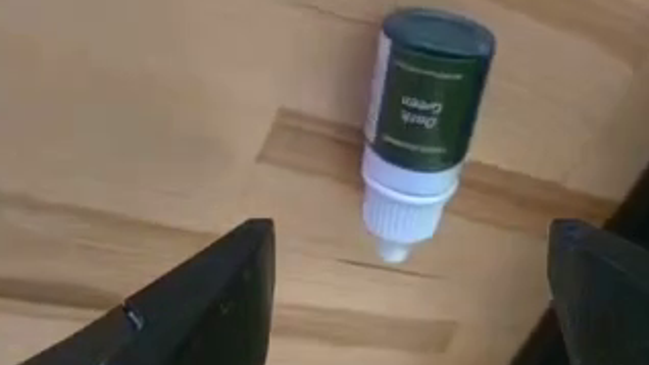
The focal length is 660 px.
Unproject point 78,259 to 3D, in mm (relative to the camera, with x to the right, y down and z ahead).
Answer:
(-43, 13, 121)

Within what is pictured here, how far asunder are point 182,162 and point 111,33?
0.03m

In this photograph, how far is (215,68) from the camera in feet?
0.36

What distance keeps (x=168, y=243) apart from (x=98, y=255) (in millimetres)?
12

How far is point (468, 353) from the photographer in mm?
175

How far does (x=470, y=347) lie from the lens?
0.570 ft

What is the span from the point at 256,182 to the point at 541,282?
8.5 cm

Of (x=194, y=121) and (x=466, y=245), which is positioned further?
(x=466, y=245)

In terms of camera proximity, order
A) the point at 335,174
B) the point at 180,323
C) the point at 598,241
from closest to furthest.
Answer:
the point at 180,323, the point at 598,241, the point at 335,174

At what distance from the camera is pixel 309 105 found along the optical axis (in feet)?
0.39

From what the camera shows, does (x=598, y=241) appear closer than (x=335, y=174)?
Yes

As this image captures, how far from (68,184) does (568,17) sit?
3.75 inches

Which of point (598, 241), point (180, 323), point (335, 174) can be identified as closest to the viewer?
point (180, 323)

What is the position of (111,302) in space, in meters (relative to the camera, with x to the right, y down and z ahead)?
(-0.040, 0.022, 0.130)

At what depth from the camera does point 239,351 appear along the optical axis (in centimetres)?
8.6

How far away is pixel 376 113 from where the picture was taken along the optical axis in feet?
0.38

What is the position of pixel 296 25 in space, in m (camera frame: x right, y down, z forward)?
(-0.004, -0.026, 0.109)

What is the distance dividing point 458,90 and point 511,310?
0.274 feet

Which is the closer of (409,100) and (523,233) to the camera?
(409,100)

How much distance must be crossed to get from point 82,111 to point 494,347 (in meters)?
0.12

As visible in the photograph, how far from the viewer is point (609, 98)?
0.14 meters

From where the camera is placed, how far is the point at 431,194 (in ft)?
0.39

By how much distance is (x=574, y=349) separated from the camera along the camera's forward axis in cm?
9.7
